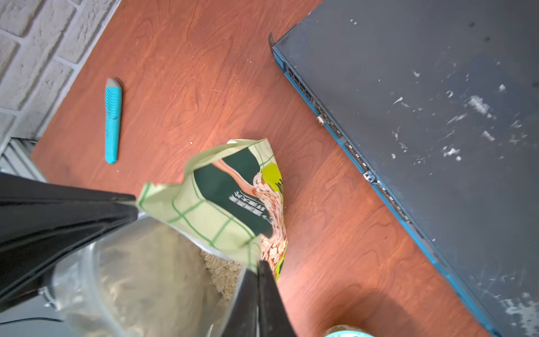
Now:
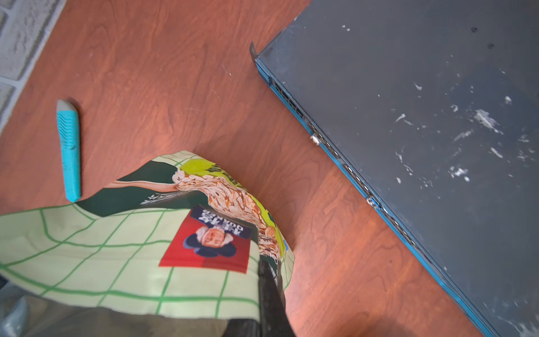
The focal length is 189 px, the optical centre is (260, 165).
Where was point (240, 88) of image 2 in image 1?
[258, 74]
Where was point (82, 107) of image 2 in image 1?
[125, 86]
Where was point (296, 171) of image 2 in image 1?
[302, 149]
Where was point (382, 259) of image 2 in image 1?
[377, 235]
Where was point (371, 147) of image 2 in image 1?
[370, 125]
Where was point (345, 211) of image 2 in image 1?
[345, 188]
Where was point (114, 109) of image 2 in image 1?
[151, 88]
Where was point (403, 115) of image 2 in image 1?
[401, 98]
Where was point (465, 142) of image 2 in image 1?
[458, 124]
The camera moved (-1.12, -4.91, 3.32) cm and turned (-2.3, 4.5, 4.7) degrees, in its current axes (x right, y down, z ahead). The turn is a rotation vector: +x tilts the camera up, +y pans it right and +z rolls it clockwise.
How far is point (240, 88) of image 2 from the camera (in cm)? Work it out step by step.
In image 1: (258, 74)
Lens distortion: small, but non-square pixels can throw off triangulation
Depth ~ 28.3 cm
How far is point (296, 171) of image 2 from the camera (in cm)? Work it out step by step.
In image 1: (302, 149)
Lens distortion: small
Corrected for the turn = (302, 149) rotated by (2.3, -4.5, -4.7) degrees = (285, 139)
Disparity in y = 139 - 171 = -32 px
Pixels from centre = 139 - 165 = -26 px
Depth = (focal length * move down - pixels from centre * move ahead) / disparity = (189 * (-4.91) - (-26) * 3.32) / (-32) = (-927.99 - (-86.32)) / (-32) = -841.67 / (-32) = 26.3 cm
